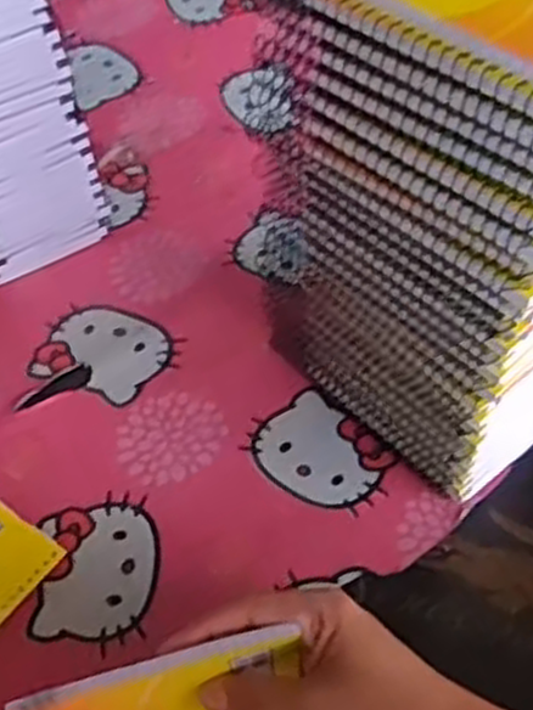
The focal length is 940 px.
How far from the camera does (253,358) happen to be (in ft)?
2.014

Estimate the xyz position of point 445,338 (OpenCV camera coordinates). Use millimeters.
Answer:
(87, -7, 454)

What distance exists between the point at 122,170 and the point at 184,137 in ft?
0.186

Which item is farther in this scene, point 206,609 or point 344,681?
point 206,609

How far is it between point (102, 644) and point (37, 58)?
33.7cm

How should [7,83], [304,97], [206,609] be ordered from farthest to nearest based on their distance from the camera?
1. [7,83]
2. [206,609]
3. [304,97]

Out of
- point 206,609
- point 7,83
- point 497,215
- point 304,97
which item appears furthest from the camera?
point 7,83

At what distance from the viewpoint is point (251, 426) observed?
583 millimetres

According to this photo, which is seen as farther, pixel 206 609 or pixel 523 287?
pixel 206 609

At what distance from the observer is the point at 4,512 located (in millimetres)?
531

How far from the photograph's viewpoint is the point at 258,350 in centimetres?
61.6

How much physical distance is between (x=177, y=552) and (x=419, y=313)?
0.197 m

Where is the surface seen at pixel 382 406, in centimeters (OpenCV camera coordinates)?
(6.7, 3.1, 54.1)

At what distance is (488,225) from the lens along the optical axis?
0.392 metres

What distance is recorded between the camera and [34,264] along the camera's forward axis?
667 millimetres

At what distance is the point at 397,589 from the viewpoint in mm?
510

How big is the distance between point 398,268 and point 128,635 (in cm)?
24.2

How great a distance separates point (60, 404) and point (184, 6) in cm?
43.5

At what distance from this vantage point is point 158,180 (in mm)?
723

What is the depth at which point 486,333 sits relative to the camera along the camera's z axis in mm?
432

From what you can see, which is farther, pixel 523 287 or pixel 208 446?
pixel 208 446

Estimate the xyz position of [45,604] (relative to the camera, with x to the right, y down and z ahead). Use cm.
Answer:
(-12.1, 13.8, 50.9)

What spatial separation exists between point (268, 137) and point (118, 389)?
210 millimetres
